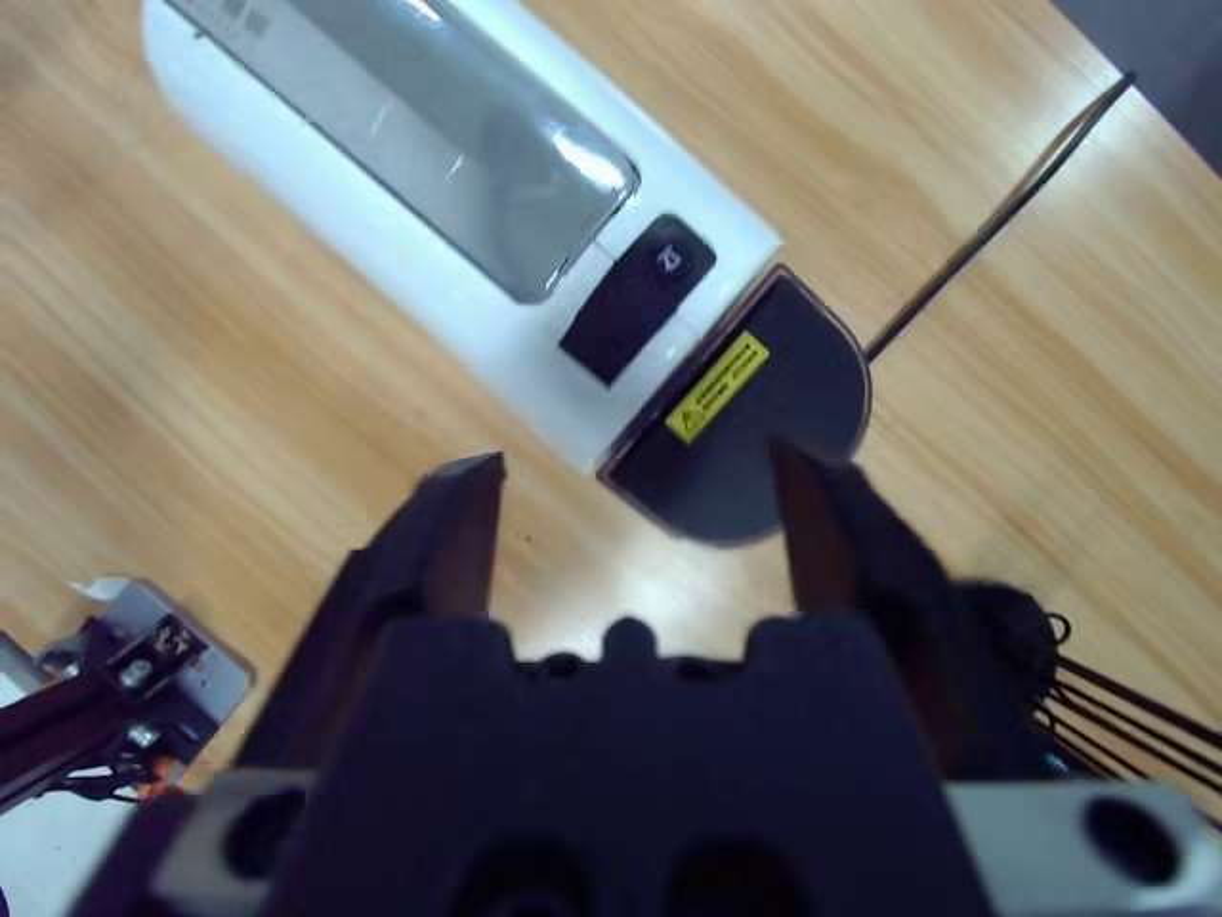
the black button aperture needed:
0.8 inches
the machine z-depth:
6.2 inches
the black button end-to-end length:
1.8 inches
